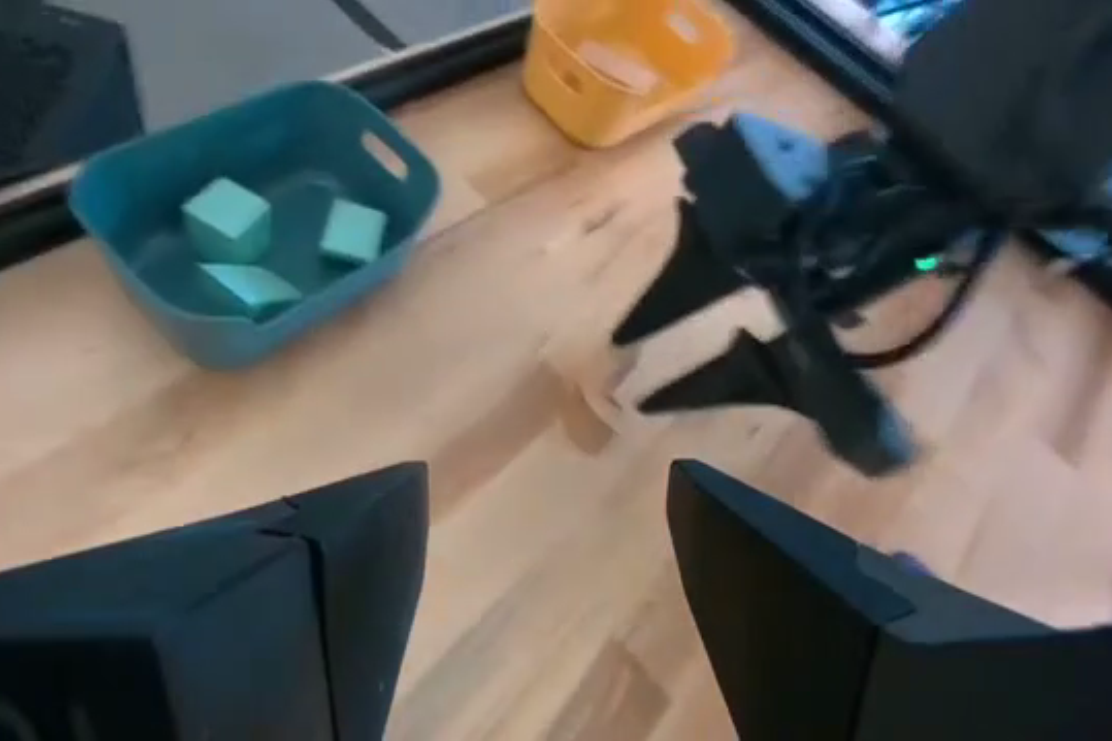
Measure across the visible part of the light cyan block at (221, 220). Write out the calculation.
Physical span ≈ 3.9 cm
Edge pixels: (186, 220), (269, 220)
Span in pixels = 269 − 186 = 83 px
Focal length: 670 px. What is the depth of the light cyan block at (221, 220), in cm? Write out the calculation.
Depth = focal length × physical span ÷ span in pixels = 670 × 3.9 ÷ 83 = 31.5 cm
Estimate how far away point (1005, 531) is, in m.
0.415
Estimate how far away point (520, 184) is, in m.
0.444
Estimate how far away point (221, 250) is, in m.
0.333
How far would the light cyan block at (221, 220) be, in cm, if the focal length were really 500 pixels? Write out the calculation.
Depth = focal length × physical span ÷ span in pixels = 500 × 3.9 ÷ 83 = 23.5 cm
